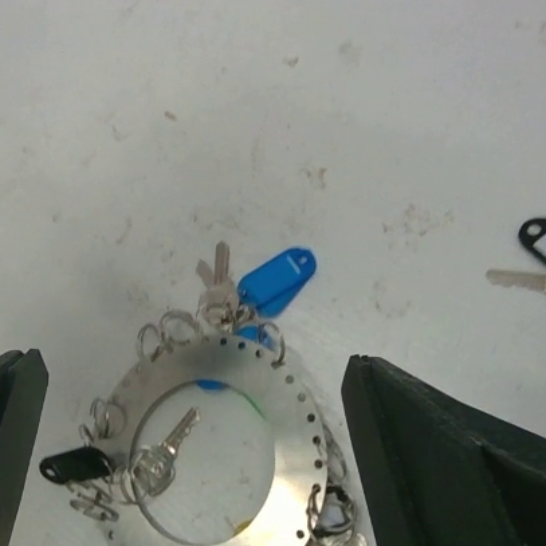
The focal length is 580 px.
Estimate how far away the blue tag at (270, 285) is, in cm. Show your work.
Physical size ≈ 4.6 cm
Opposite edges: (251, 305), (306, 250)
Size in pixels = √((306 − 251)² + (305 − 250)²) = 78 px
Distance = focal length × physical size ÷ size in pixels = 580 × 4.6 ÷ 78 = 34.2 cm
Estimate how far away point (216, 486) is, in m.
0.31
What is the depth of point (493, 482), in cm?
7.7
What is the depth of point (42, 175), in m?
0.44
